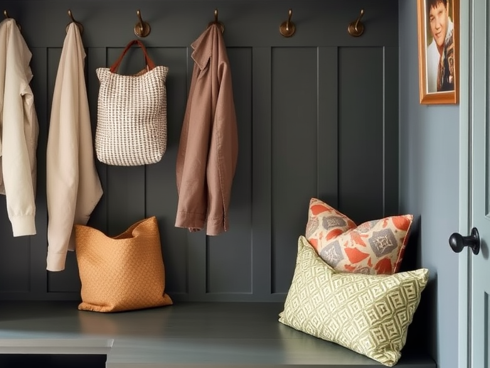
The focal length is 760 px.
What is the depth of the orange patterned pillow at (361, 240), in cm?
253.3
